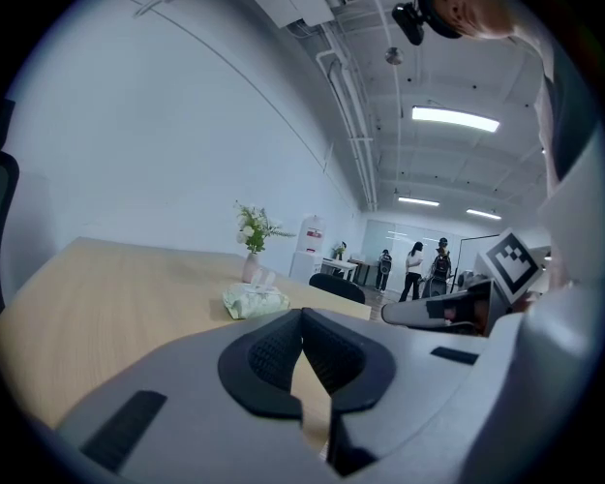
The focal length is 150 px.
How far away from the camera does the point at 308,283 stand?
5.544 ft

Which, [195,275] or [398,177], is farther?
[398,177]

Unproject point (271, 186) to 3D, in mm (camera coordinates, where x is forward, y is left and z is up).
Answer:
(1275, 284, 512)

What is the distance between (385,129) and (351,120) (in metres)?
1.605

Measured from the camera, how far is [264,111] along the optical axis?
0.986 metres

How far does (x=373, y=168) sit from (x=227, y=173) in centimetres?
282.1

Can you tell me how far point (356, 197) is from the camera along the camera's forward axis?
4001 millimetres

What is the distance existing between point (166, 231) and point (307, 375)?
927 mm

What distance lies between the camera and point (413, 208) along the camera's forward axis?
411.4cm

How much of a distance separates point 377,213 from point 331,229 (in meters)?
2.860

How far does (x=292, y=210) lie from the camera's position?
1.619 m

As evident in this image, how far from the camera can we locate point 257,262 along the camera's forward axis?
1.915 ft

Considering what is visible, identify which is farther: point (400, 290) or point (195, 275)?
point (400, 290)

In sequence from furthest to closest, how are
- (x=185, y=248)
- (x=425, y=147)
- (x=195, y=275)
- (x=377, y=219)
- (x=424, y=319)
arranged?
(x=377, y=219)
(x=425, y=147)
(x=185, y=248)
(x=195, y=275)
(x=424, y=319)

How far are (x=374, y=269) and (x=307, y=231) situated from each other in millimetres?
3676

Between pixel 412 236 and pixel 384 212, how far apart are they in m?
1.229

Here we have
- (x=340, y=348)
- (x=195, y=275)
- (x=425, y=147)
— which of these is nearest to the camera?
(x=340, y=348)

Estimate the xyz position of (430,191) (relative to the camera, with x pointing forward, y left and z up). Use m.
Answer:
(3.623, -4.060, 1.607)

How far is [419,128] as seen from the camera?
1.969m

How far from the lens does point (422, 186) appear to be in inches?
137.96

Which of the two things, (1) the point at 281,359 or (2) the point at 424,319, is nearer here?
(1) the point at 281,359

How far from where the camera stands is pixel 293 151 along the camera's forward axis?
1423 millimetres

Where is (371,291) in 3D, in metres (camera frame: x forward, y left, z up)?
(3.659, -1.872, -1.364)
